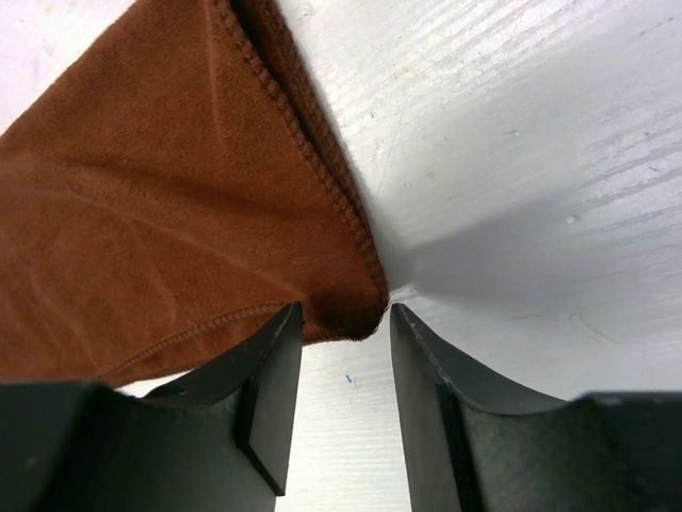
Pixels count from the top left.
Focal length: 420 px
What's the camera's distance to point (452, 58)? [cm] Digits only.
12.2
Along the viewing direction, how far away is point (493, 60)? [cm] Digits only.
11.8
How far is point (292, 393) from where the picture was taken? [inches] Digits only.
4.9
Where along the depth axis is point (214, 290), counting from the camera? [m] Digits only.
0.192
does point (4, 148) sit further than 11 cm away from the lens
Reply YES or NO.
YES
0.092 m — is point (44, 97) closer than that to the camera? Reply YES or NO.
NO
